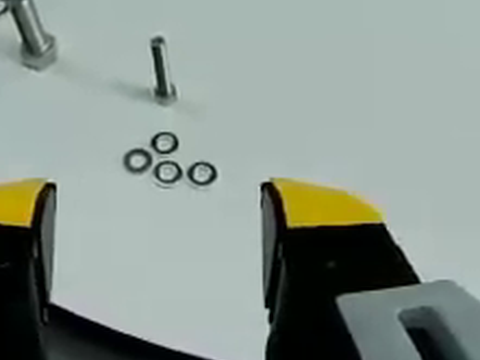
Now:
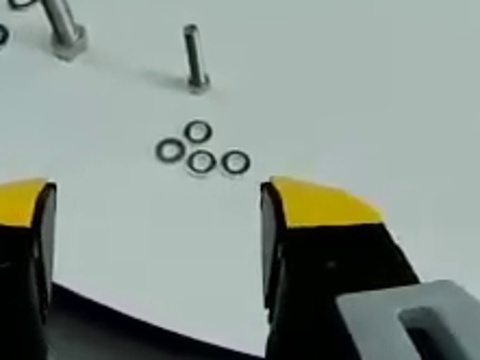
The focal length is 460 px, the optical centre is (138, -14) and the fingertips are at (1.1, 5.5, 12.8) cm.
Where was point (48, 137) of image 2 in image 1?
[19, 147]
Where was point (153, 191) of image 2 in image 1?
[125, 200]
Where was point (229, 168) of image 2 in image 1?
[195, 179]
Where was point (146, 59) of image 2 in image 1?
[116, 70]
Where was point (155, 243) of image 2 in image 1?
[125, 252]
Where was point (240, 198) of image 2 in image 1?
[208, 207]
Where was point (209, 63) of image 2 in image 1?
[176, 75]
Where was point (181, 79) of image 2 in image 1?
[148, 90]
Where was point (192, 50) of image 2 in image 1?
[159, 62]
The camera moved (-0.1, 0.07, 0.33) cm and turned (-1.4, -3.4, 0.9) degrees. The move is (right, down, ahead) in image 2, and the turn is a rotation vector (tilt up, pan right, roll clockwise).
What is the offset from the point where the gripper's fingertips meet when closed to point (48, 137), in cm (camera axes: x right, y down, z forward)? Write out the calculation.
Match in image 1: (19, 147)
Lens distortion: too large to triangulate
Estimated depth: about 31.3 cm
Right of the camera: about -6.5 cm
Down from the camera: about 10.9 cm
From the fingertips = (right, down, depth) - fingertips = (-6.5, 10.9, 31.3) - (1.1, 5.5, 12.8) = (-7.6, 5.4, 18.5) cm
If I closed now, would that point be between the fingertips? no
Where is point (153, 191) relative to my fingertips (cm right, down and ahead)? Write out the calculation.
Match in image 1: (125, 200)
Lens distortion: too large to triangulate
Estimated depth: about 26.8 cm
Right of the camera: about 0.9 cm
Down from the camera: about 12.9 cm
From the fingertips = (right, down, depth) - fingertips = (0.9, 12.9, 26.8) - (1.1, 5.5, 12.8) = (-0.2, 7.4, 14.0) cm
If I closed now, would that point be between the fingertips? no
